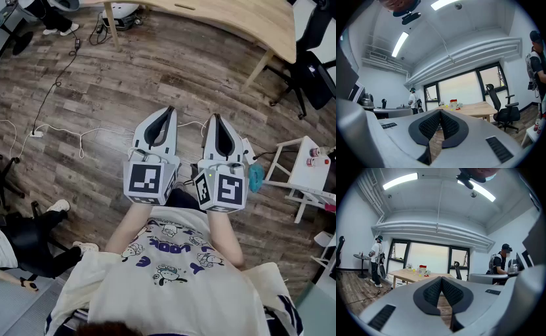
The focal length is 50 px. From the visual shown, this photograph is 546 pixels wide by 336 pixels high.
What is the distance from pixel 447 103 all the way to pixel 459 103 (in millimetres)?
868

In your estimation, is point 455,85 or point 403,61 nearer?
point 455,85

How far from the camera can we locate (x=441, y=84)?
2188mm

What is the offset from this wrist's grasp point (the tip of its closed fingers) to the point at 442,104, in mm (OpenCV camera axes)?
(25, 538, 1255)

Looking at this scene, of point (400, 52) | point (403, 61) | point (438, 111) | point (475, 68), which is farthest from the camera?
point (403, 61)

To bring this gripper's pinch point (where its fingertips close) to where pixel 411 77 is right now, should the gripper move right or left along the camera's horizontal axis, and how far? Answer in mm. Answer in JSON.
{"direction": "left", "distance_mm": 1342}

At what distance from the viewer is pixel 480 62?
117.3 cm

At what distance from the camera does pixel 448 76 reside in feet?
6.146

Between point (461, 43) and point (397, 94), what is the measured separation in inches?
148.48

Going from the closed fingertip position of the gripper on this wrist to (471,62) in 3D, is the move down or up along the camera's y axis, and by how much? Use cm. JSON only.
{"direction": "up", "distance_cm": 70.7}

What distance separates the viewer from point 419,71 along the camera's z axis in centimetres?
171.4

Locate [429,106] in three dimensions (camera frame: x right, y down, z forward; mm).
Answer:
(-613, 1165, 2317)

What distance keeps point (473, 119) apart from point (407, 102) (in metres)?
3.269

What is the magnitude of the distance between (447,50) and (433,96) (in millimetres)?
2158

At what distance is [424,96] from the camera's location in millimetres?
2483

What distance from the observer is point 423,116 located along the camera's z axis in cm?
7.3

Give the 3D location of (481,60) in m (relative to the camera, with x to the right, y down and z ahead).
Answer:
(1.194, -0.703, 1.150)

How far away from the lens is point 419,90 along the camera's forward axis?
2400 mm

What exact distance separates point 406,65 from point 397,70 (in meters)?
0.656

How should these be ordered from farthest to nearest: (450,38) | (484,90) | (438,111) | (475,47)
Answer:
(450,38), (484,90), (475,47), (438,111)

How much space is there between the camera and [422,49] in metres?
1.987

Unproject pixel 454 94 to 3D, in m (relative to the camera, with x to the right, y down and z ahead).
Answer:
(0.495, 0.401, 1.805)

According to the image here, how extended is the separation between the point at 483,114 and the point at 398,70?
3663mm

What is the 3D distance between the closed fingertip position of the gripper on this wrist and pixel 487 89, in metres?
1.349

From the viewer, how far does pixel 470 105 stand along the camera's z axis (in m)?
1.004

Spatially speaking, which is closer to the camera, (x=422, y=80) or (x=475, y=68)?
(x=475, y=68)

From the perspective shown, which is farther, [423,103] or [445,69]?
[423,103]
